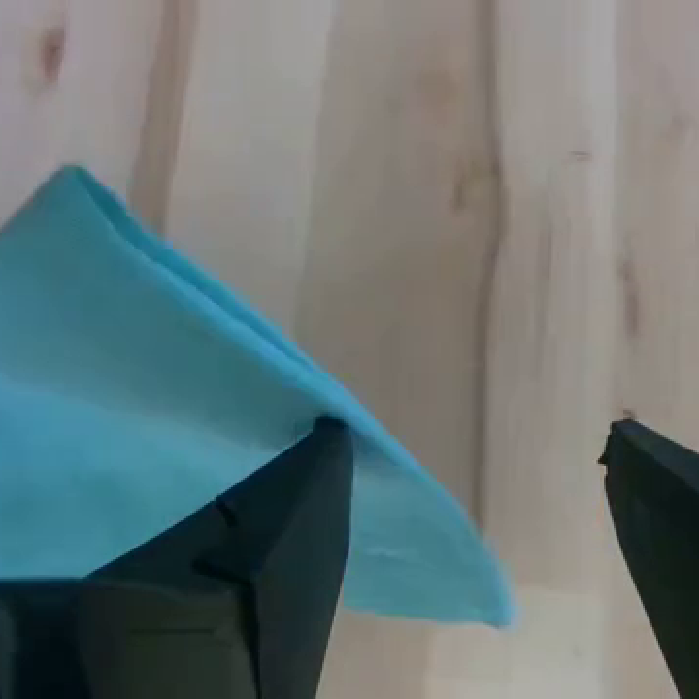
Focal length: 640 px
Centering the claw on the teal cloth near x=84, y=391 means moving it 8 centimetres left and 1 centimetre up.
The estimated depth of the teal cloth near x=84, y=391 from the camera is 12 centimetres.
